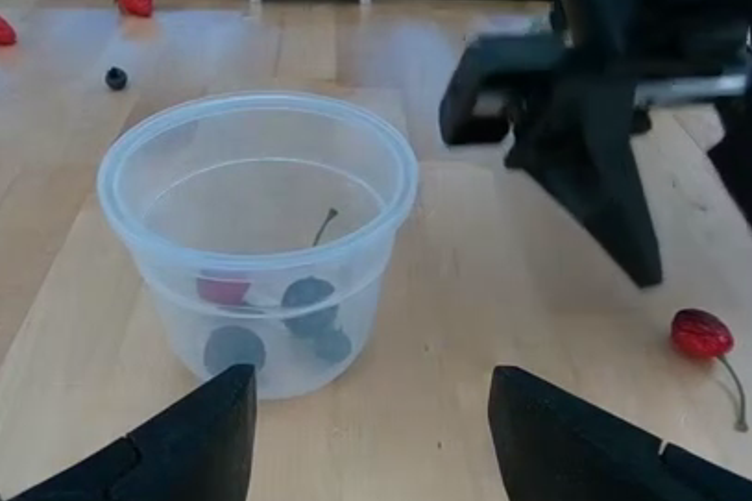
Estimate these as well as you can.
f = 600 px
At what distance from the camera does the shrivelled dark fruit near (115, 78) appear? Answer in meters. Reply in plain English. Its depth is about 0.431 m.
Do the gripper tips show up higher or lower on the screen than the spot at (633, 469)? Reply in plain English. The gripper tips are higher in the photo.
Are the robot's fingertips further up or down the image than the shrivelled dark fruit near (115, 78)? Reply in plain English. In the image, the robot's fingertips appear further down.
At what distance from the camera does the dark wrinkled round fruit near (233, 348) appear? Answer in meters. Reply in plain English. Its depth is about 0.201 m.
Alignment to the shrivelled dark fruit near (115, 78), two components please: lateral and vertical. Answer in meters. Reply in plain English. 0.162 m to the left and 0.053 m up should do it.
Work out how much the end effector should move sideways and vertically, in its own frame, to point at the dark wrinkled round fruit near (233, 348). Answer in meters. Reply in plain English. Aligning the claw with the dark wrinkled round fruit near (233, 348) in gripper coordinates takes 0.040 m to the left and 0.031 m down.
